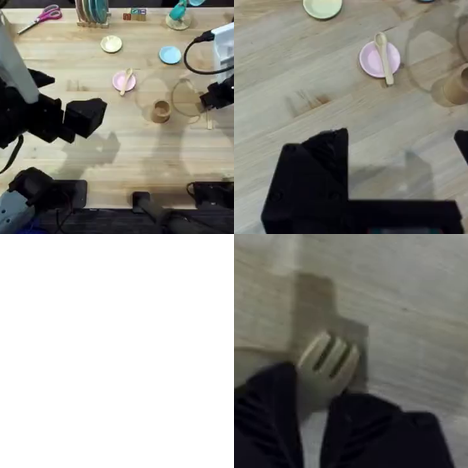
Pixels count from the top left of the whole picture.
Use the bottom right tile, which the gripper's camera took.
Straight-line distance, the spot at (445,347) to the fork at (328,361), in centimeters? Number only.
5.5

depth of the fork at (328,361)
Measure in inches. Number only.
8.0

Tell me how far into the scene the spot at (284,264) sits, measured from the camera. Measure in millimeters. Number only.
180

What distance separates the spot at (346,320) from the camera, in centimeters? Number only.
19.5

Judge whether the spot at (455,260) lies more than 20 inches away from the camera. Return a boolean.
false

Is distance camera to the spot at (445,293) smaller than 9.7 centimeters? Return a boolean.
false

